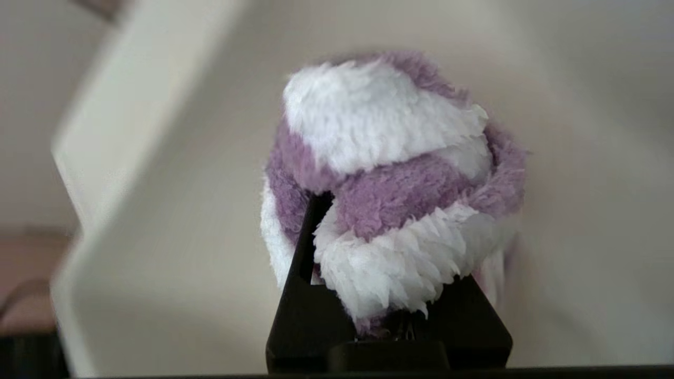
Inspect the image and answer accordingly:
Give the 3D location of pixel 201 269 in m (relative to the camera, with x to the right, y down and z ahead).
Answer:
(-0.099, 0.056, 0.243)

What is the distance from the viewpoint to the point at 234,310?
257 millimetres

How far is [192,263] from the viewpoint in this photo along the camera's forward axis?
240 mm

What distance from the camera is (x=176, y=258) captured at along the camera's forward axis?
0.770ft

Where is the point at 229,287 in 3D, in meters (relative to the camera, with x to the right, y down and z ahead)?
(-0.082, 0.072, 0.251)

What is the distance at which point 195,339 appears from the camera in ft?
0.786

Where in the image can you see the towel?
(400, 174)

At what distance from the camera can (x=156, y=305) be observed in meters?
0.238

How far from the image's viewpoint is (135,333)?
0.737 ft

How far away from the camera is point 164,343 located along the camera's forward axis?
0.752 feet

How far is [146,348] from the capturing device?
0.223 meters
